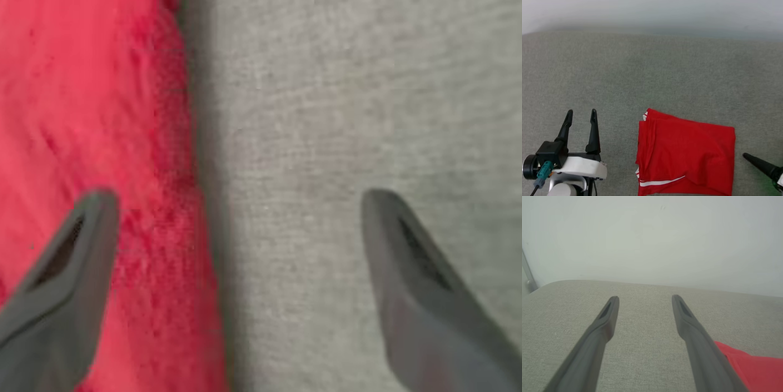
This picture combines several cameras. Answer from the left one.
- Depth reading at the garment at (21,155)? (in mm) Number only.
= 170
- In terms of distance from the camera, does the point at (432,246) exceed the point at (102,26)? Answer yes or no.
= No
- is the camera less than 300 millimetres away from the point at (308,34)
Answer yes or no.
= Yes
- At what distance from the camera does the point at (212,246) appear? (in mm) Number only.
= 156
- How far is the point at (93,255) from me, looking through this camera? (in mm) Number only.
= 92
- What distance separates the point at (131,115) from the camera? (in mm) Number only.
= 145
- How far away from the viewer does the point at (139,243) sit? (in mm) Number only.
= 148
